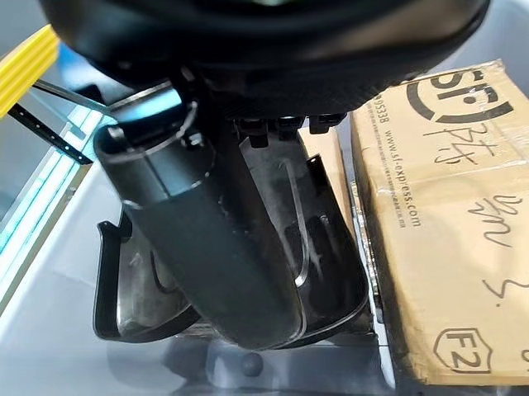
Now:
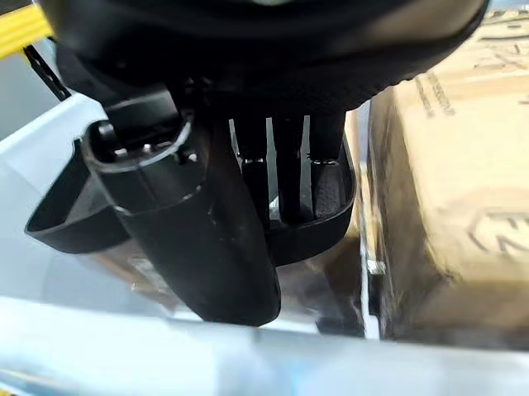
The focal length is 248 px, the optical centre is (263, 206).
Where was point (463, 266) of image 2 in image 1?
[431, 377]
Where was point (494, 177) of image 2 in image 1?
[451, 297]
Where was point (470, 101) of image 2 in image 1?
[432, 209]
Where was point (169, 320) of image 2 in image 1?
out of view
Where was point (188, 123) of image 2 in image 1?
on the gripper
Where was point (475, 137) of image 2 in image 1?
[437, 253]
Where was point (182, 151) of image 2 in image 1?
on the gripper
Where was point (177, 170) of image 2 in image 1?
on the gripper
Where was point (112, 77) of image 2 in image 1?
on the gripper
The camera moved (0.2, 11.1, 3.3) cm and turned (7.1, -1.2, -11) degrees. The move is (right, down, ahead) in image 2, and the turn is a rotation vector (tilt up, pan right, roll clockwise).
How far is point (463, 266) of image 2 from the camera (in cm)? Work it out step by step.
In image 1: (431, 377)
Lens distortion: small
Corrected for the turn = (431, 377) rotated by (-7.1, 1.2, 11) degrees = (414, 465)
Disparity in y = 465 - 266 = 199 px
Pixels from centre = 465 - 206 = 259 px
Depth = (focal length * move down - pixels from centre * move ahead) / disparity = (248 * 11.1 - 259 * 3.3) / 199 = (2752.8 - 854.7) / 199 = 1898.1 / 199 = 9.5 cm
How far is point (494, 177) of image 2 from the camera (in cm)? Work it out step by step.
In image 1: (451, 297)
Lens distortion: small
Corrected for the turn = (451, 297) rotated by (-7.1, 1.2, 11) degrees = (446, 374)
Disparity in y = 374 - 177 = 197 px
Pixels from centre = 374 - 206 = 168 px
Depth = (focal length * move down - pixels from centre * move ahead) / disparity = (248 * 11.1 - 168 * 3.3) / 197 = (2752.8 - 554.4) / 197 = 2198.4 / 197 = 11.2 cm
